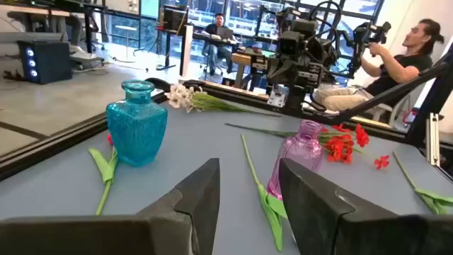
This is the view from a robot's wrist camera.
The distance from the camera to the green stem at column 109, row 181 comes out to 0.325 m.
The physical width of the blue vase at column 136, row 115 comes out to 0.084 m.
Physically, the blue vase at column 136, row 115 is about 0.134 m in length.
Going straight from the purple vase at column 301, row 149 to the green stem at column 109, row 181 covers 0.270 m.
